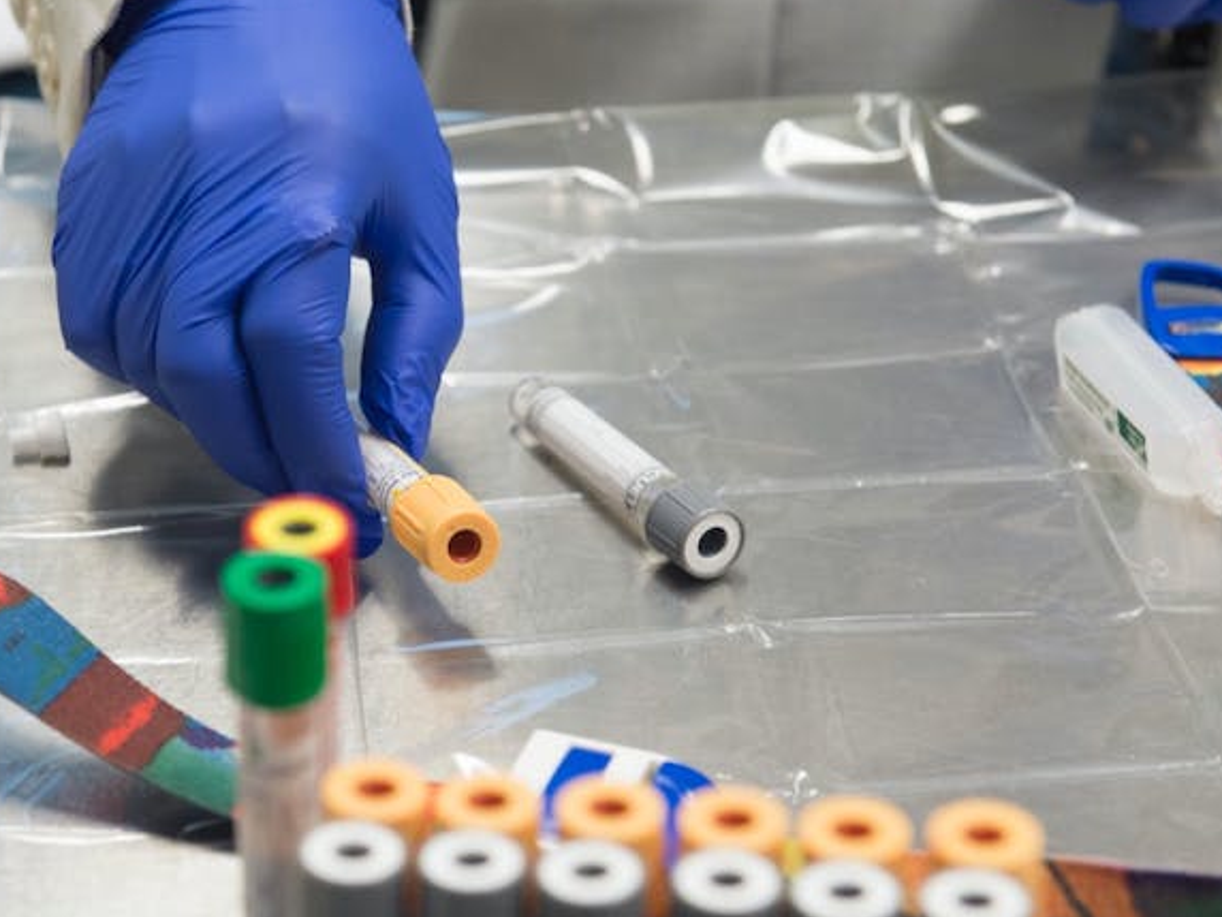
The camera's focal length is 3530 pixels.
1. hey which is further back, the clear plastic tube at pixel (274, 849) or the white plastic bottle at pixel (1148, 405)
The white plastic bottle is further.
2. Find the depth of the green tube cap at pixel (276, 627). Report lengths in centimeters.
Maybe 61.1 centimeters.
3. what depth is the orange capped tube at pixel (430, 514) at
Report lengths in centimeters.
81.2 centimeters from the camera.
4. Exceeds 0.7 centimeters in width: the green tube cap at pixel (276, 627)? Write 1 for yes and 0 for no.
1
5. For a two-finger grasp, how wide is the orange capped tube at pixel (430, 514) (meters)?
Roughly 0.019 meters.
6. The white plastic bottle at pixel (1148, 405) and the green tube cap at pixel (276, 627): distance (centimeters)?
That's roughly 33.2 centimeters.
